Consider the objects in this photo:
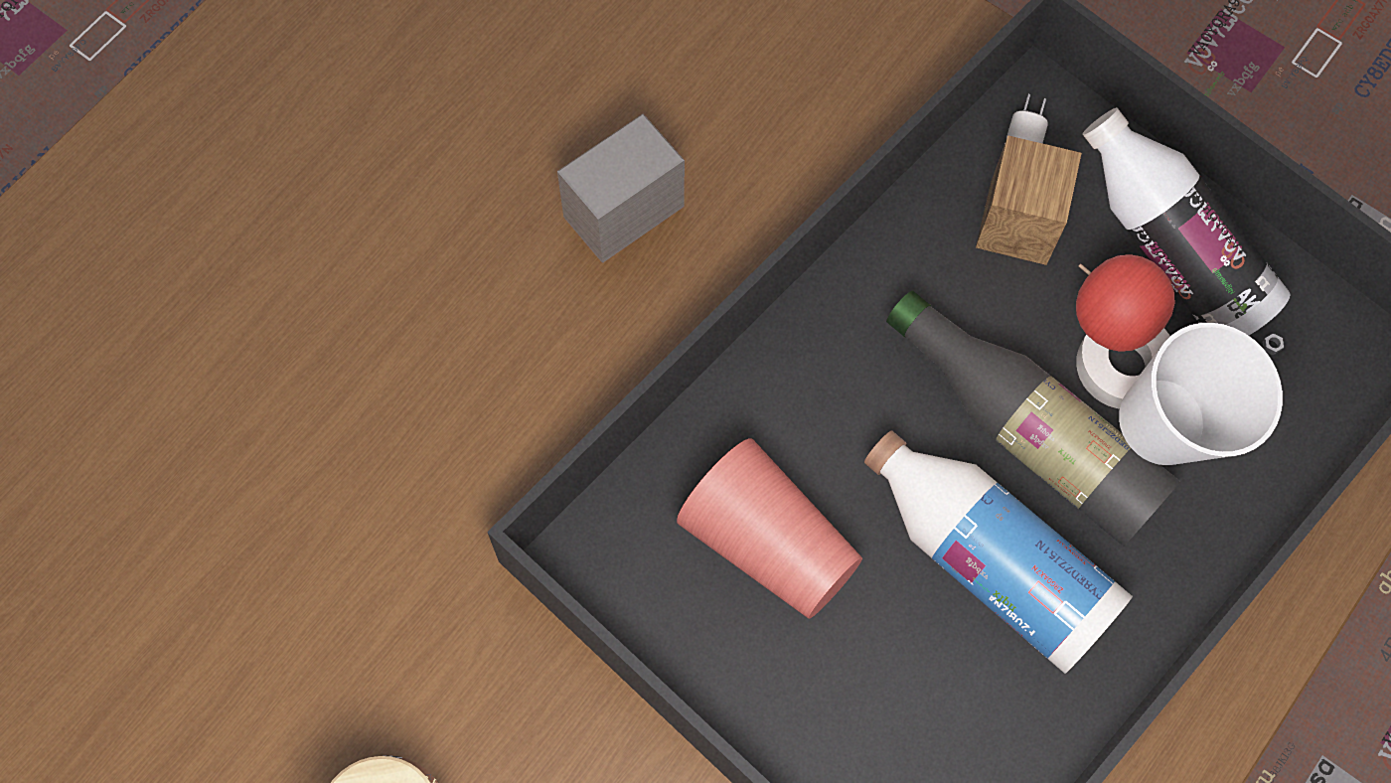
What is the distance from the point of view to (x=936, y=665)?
44.73 inches

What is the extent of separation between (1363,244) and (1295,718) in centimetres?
89.9

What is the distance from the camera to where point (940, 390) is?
1.211 m

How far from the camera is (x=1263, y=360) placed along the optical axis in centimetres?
107.8

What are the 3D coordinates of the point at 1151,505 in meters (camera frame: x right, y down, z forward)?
(0.310, 0.077, 1.118)

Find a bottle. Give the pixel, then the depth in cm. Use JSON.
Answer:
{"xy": [1040, 422], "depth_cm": 114.0}

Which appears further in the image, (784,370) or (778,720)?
(784,370)

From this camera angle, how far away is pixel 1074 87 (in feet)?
4.283

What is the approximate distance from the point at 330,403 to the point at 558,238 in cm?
21.2

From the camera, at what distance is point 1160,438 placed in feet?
3.532

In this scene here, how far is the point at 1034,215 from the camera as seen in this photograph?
1186 millimetres

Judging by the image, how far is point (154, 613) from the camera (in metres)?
1.148

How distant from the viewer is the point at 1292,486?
1.186 m

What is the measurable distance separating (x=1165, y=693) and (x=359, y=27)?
2.617 ft

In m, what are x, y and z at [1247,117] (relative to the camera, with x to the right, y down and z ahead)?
(0.744, -0.369, 2.217)

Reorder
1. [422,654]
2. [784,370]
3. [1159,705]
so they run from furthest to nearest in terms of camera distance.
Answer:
[784,370]
[422,654]
[1159,705]

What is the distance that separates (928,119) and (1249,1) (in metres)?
1.263

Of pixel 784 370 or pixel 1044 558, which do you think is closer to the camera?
pixel 1044 558
